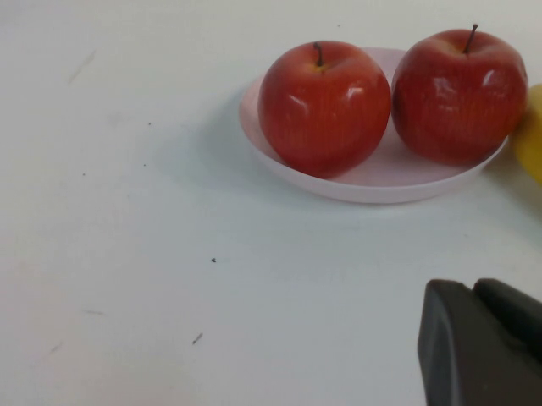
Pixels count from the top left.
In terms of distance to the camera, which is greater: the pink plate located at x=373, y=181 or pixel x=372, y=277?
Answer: pink plate located at x=373, y=181
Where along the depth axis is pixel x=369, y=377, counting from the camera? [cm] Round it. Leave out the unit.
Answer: 23
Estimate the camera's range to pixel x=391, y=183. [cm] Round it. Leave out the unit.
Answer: 32
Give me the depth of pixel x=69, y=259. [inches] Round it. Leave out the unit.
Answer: 12
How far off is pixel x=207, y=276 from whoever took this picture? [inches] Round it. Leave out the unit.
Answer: 11
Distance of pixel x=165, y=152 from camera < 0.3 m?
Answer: No.
